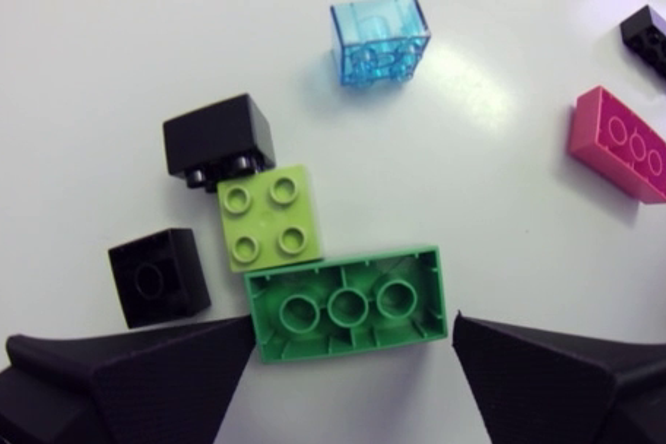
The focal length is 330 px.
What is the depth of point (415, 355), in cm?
12.8
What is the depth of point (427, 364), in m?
0.13
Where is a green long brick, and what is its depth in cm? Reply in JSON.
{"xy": [348, 304], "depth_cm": 10.8}
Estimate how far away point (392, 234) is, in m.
0.13
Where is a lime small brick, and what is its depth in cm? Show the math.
Pixel: (270, 216)
Edge pixels: (260, 172), (276, 266)
Apparent span = sqrt((276 - 260)^2 + (266 - 172)^2) = 95 px
Actual span: about 3.1 cm
Depth = focal length * actual span / apparent span = 330 * 3.1 / 95 = 10.8 cm
